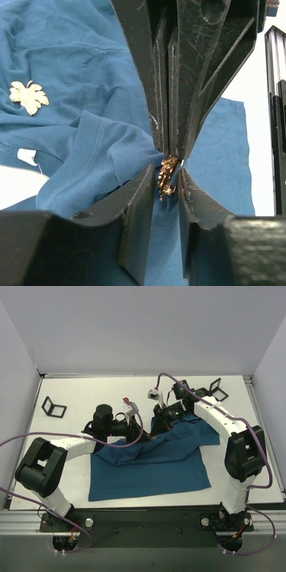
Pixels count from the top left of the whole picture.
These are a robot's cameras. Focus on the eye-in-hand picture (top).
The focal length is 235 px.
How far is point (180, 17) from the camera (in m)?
0.083
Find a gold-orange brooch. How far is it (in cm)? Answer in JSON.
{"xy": [167, 175], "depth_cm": 13.8}
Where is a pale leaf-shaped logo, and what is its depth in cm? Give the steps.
Pixel: (28, 96)
Edge pixels: (11, 82), (41, 105)
Span in pixels = √((41 − 11)² + (105 − 82)²) = 38 px
Real span ≈ 4.2 cm
Depth = focal length × real span / span in pixels = 235 × 4.2 / 38 = 26.0 cm
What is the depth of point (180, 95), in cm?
10.4
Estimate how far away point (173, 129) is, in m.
0.120
